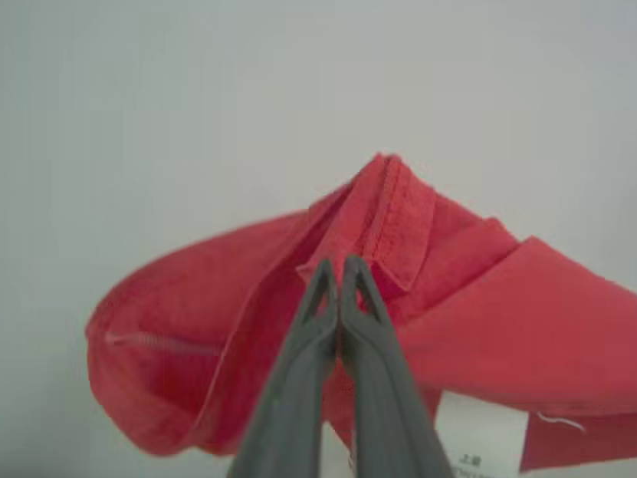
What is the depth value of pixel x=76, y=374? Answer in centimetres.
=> 35.3
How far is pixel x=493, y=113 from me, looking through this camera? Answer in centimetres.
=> 35.5
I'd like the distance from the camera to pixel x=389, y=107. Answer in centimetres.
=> 32.4
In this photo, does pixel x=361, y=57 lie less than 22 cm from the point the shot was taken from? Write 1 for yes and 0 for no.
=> 0
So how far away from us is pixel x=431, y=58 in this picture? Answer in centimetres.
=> 33.0
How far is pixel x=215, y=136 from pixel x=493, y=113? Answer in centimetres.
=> 26.3
